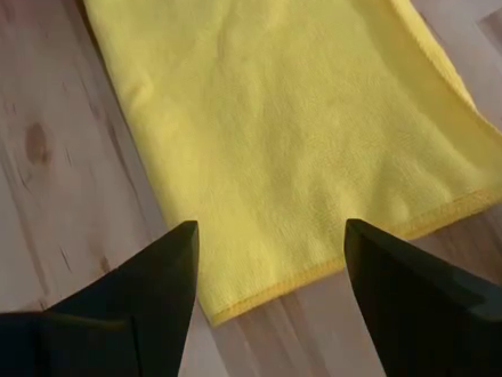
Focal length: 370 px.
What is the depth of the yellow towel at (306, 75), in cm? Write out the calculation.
True span ≈ 19.6 cm
Edges: (138, 148), (424, 25)
Apparent span = √((424 - 138)² + (148 - 25)²) = 311 px
Depth = focal length × true span / apparent span = 370 × 19.6 / 311 = 23.3 cm
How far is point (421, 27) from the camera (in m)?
0.226
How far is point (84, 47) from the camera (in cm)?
27.1
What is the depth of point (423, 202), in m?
0.205
